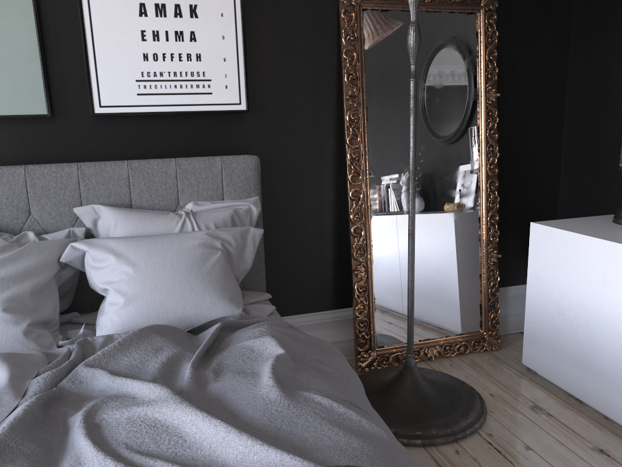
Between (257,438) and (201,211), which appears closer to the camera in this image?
(257,438)

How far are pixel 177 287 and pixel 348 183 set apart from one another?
1245 millimetres

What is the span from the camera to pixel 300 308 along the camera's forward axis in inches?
128

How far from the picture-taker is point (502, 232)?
3566 millimetres

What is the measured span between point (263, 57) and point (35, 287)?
1622 millimetres

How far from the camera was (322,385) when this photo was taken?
1693 millimetres

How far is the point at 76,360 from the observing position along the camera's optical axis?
5.74ft

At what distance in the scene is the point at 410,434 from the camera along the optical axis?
2473mm

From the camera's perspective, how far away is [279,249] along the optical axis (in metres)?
3.14

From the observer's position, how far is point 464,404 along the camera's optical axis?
2690mm

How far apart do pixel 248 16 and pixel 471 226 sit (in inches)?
69.8

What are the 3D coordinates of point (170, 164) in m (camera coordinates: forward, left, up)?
(2.72, 0.71, 0.40)

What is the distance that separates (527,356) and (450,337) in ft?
1.51

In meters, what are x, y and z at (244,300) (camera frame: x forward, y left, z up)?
(2.65, 0.33, -0.27)

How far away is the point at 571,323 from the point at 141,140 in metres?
2.40

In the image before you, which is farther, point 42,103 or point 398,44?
point 398,44

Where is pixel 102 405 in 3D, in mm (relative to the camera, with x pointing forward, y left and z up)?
(1481, 574, -442)

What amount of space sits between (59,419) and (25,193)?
4.73ft

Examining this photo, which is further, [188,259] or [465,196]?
[465,196]

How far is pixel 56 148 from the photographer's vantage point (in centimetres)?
269

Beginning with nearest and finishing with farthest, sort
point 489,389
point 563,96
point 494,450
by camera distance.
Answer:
point 494,450 → point 489,389 → point 563,96

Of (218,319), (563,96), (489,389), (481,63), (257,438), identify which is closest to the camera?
(257,438)

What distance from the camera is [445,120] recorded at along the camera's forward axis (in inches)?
125
